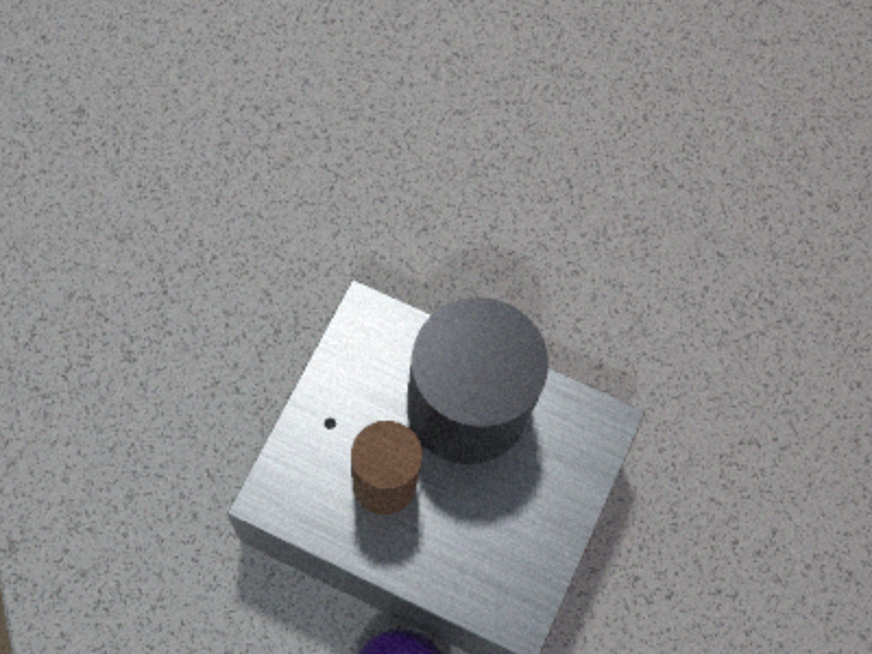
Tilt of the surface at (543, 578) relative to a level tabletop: 0 deg
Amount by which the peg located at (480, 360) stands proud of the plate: 54 mm
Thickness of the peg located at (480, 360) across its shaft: 53 mm
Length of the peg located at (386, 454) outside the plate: 44 mm
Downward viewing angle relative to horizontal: 67 deg
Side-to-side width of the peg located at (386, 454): 27 mm
